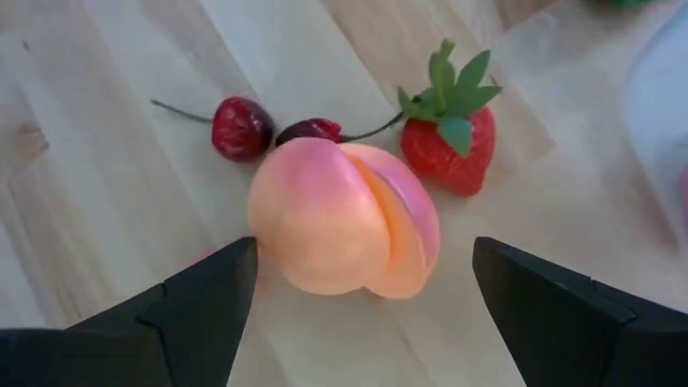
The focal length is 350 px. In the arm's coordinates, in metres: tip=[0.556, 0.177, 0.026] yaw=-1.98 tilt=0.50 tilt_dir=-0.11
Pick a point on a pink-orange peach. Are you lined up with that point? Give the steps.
Pink-orange peach: pixel (345, 220)
Spot straight below the gripper: (375, 254)
Gap right in the picture ~ -0.008 m
Gap up in the picture ~ 0.010 m
Picture right, in the arm's axes = (cos(yaw), sin(yaw)) = (cos(-1.98), sin(-1.98)) = (-0.398, -0.917)
Picture up, in the arm's axes = (-sin(yaw), cos(yaw)) = (0.917, -0.398)
Move = gap right * picture right + gap up * picture up = -0.008 * (-0.398, -0.917) + 0.010 * (0.917, -0.398) = (0.012, 0.003) m
New position = tip + move = (0.556, 0.177) + (0.012, 0.003) = (0.568, 0.180) m
Distance to move = sqrt(0.012**2 + 0.003**2) = 0.012 m
Lined up (within 0.02 m)? 0.012 < 0.02, so yes
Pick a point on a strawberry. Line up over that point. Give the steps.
Strawberry: pixel (452, 140)
Spot straight below the gripper: (375, 254)
Gap right in the picture ~ 0.025 m
Gap up in the picture ~ 0.036 m
Picture right, in the arm's axes = (cos(yaw), sin(yaw)) = (cos(-1.98), sin(-1.98)) = (-0.398, -0.917)
Picture up, in the arm's axes = (-sin(yaw), cos(yaw)) = (0.917, -0.398)
Move = gap right * picture right + gap up * picture up = 0.025 * (-0.398, -0.917) + 0.036 * (0.917, -0.398) = (0.023, -0.037) m
New position = tip + move = (0.556, 0.177) + (0.023, -0.037) = (0.579, 0.140) m
Distance to move = sqrt(0.023**2 + (-0.037)**2) = 0.044 m
Lined up before moving (within 0.02 m)? 0.044 >= 0.02, so no
